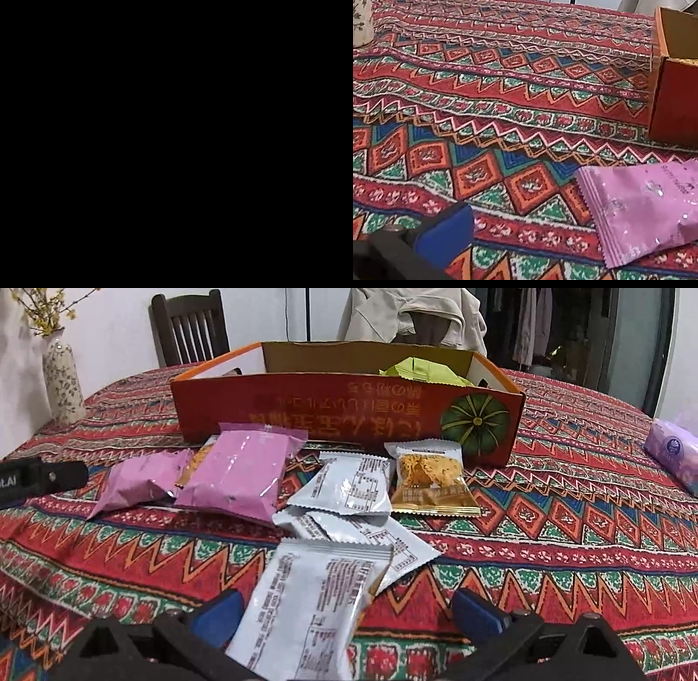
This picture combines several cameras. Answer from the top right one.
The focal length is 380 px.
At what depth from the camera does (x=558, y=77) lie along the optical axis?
1.273 feet

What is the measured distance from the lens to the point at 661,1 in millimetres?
1082

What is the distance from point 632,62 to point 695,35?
0.307ft

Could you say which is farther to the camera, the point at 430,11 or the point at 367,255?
the point at 430,11

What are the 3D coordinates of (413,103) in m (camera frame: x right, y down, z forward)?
(-0.097, -0.030, 0.313)

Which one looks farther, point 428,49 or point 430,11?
point 430,11

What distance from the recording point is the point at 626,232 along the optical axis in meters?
0.193

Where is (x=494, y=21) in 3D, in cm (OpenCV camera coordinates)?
(-5.2, -18.1, 56.1)

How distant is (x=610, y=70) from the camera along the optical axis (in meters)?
0.414

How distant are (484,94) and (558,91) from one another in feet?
0.235

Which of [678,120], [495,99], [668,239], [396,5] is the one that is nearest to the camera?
[668,239]

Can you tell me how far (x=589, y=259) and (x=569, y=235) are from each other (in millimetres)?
20

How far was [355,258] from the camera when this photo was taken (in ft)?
0.291

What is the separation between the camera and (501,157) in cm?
26.0

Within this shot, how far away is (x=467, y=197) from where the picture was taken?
8.89 inches

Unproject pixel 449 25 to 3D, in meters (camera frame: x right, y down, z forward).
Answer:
(-0.119, -0.169, 0.540)

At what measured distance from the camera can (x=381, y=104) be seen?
30.9 cm

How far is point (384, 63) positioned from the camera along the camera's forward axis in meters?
0.376

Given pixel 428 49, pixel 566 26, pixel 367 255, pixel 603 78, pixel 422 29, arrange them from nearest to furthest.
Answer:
1. pixel 367 255
2. pixel 603 78
3. pixel 428 49
4. pixel 422 29
5. pixel 566 26

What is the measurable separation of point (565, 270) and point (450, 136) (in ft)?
0.471

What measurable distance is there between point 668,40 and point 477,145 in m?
0.308

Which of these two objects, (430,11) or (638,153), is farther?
(430,11)

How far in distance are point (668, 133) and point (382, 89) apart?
25.5 centimetres
